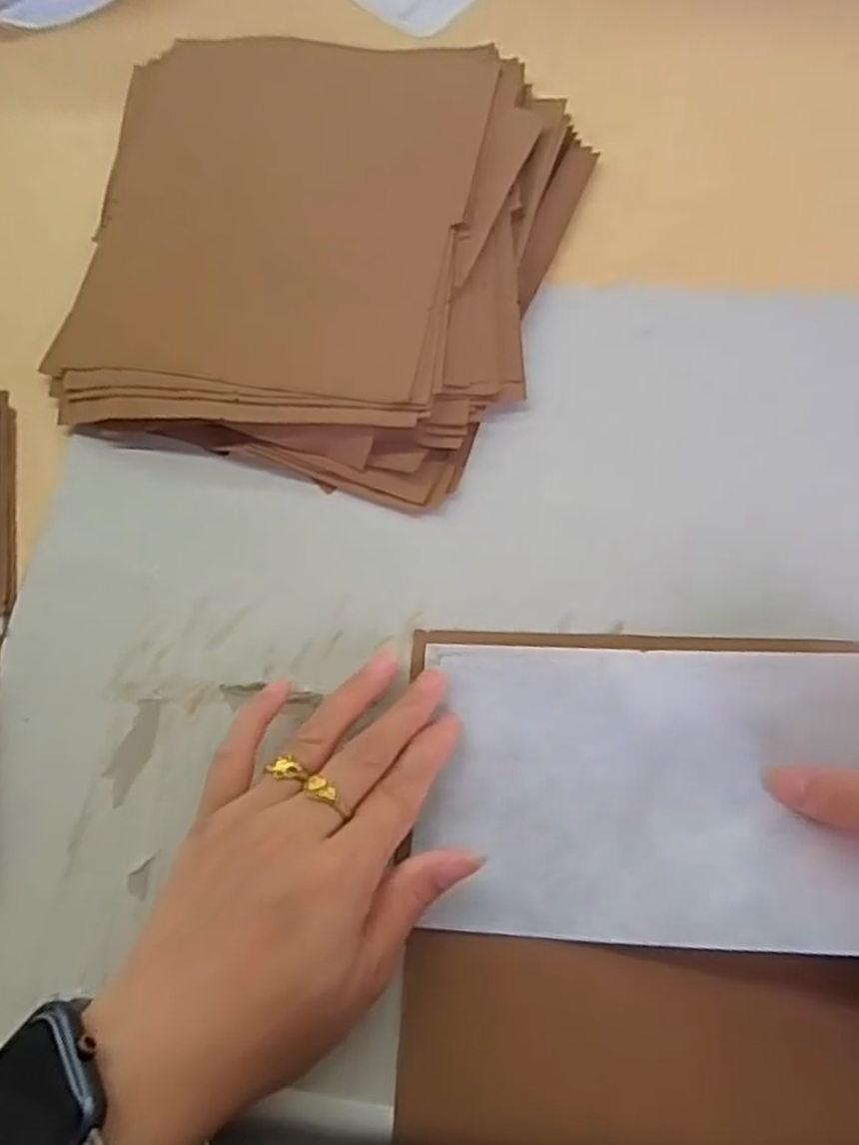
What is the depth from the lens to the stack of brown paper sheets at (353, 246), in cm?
40.4
